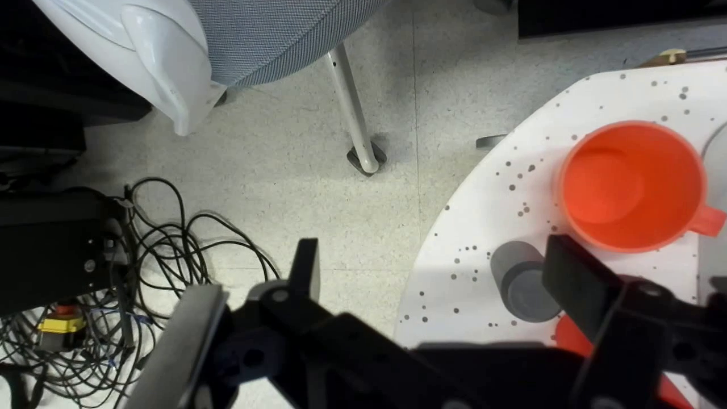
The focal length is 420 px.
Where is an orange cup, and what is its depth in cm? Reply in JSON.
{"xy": [631, 187], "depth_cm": 20.7}
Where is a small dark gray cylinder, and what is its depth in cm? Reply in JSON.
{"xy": [522, 284], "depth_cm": 17.7}
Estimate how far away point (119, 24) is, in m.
0.215
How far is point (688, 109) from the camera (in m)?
0.205
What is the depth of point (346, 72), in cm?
66.7
